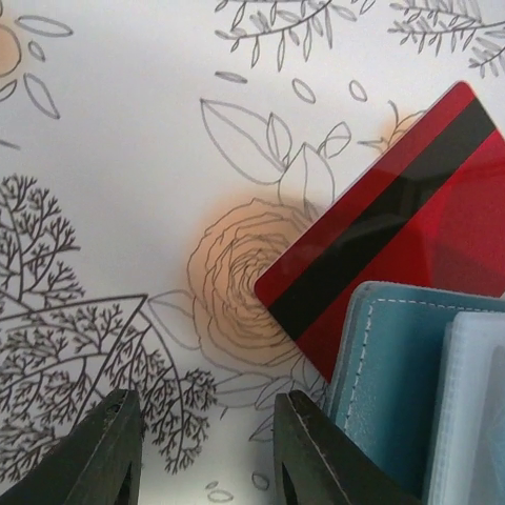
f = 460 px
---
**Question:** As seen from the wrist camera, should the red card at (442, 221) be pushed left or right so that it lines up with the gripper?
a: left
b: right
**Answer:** a

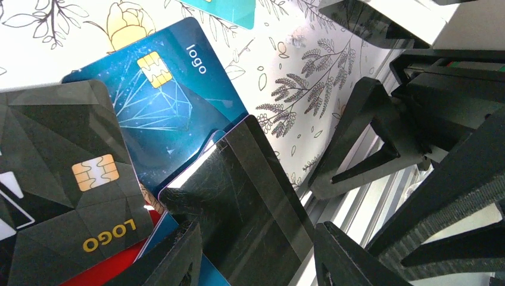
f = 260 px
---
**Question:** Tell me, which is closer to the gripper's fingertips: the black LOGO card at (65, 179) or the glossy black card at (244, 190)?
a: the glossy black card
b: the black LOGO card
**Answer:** a

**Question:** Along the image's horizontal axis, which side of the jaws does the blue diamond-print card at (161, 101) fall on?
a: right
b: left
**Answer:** b

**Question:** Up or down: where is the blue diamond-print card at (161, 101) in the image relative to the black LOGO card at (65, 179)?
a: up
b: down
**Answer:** a

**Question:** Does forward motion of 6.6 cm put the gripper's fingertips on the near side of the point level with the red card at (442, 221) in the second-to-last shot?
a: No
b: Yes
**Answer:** a

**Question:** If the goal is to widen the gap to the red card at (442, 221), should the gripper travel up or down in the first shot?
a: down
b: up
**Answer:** a

